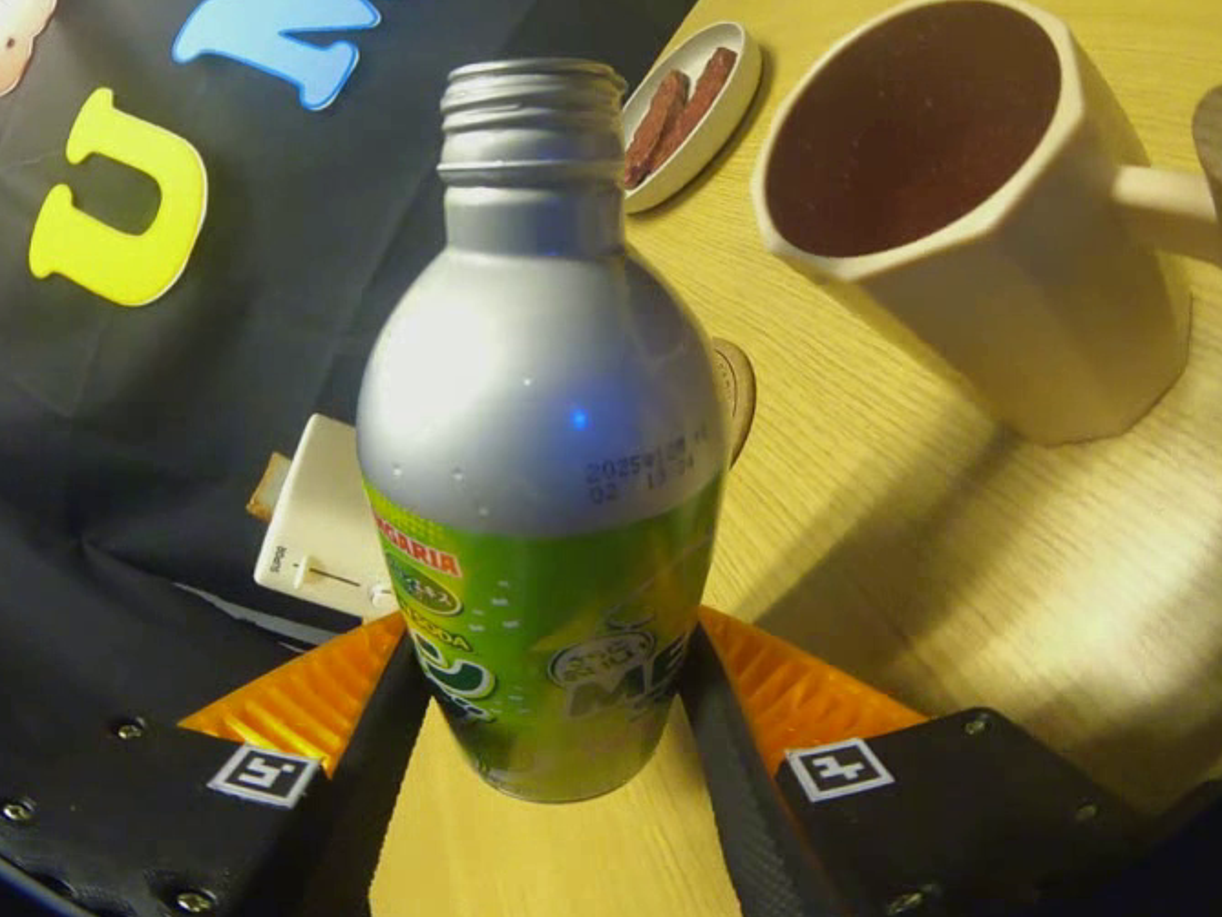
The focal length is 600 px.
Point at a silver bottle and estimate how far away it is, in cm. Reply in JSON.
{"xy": [537, 432], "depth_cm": 8.0}
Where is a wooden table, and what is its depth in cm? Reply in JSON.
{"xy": [1012, 578], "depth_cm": 13.8}
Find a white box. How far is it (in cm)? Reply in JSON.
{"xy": [322, 527], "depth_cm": 46.1}
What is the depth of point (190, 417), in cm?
77.4
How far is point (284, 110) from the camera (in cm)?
65.2
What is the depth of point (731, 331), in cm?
33.5
